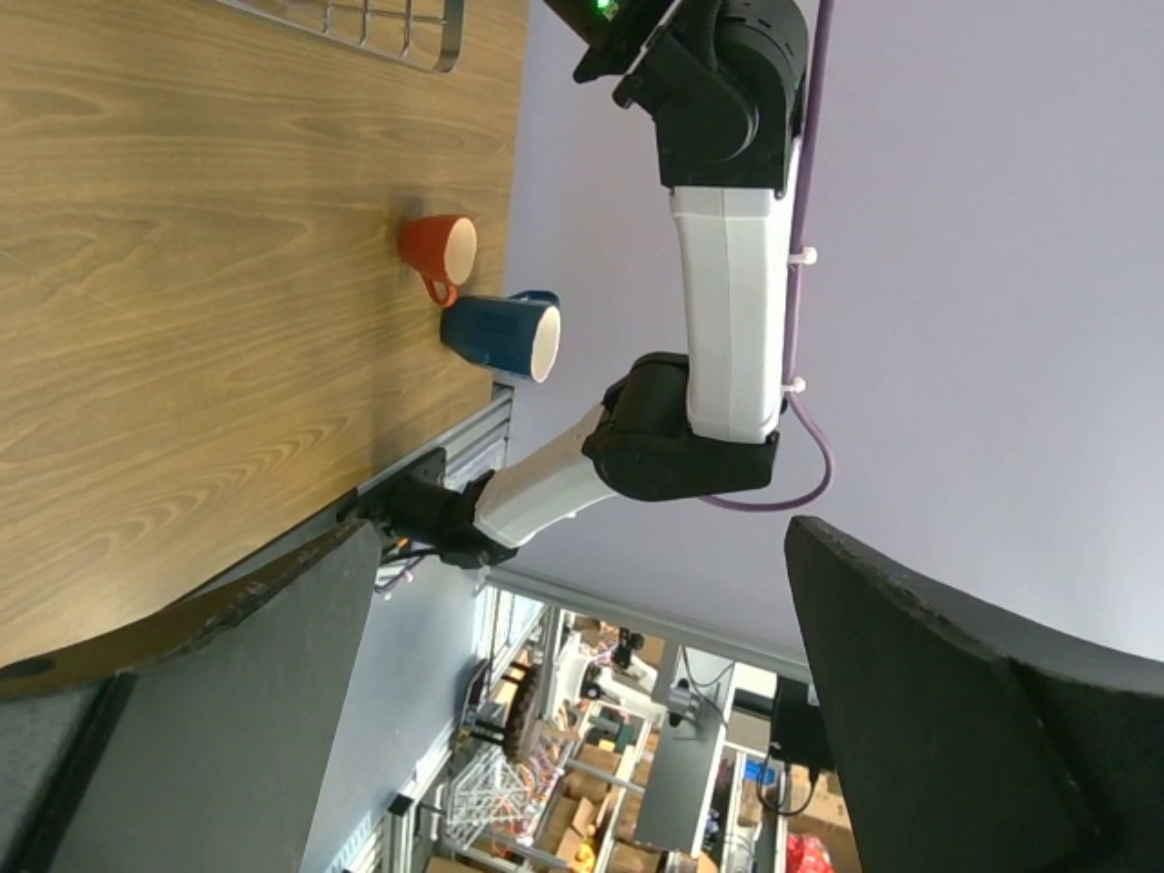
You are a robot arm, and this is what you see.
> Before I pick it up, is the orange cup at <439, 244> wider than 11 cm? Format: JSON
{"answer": false}
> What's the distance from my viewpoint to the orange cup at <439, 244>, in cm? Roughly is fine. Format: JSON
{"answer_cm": 63}
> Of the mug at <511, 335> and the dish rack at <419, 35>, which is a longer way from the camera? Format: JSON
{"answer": "mug"}
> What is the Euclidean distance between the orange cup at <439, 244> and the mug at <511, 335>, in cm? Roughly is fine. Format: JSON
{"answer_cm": 14}
